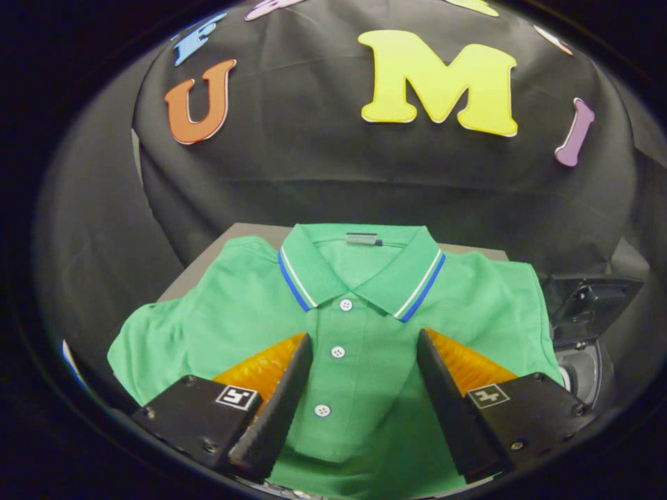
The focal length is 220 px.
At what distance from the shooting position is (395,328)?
0.467 feet

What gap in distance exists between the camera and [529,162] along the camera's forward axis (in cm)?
36.0

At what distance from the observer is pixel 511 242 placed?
533 mm

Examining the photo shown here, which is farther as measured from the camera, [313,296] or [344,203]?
[344,203]

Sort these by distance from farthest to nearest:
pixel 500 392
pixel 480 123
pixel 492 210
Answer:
pixel 492 210
pixel 480 123
pixel 500 392

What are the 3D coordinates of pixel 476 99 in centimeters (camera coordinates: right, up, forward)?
(29.4, 39.1, 30.0)

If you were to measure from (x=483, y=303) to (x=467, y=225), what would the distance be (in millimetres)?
488

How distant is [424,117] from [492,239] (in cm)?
44.8

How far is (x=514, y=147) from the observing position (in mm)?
352

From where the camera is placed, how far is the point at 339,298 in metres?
0.166

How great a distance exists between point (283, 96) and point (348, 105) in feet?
0.556

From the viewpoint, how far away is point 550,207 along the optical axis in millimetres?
412

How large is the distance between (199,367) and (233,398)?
0.286 ft

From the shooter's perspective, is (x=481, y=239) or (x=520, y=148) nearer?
(x=520, y=148)

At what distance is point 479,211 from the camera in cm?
50.2

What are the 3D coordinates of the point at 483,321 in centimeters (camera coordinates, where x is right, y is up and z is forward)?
(11.0, -6.3, 13.2)

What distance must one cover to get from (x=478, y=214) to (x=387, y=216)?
257 millimetres

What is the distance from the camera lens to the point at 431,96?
333 mm

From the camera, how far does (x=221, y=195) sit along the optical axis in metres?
0.641

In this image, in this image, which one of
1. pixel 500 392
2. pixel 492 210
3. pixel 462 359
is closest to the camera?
pixel 500 392

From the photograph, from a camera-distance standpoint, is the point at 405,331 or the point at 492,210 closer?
the point at 405,331

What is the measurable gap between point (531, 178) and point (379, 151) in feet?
1.392

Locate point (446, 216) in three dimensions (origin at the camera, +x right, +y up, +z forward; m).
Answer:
(0.298, 0.106, 0.538)
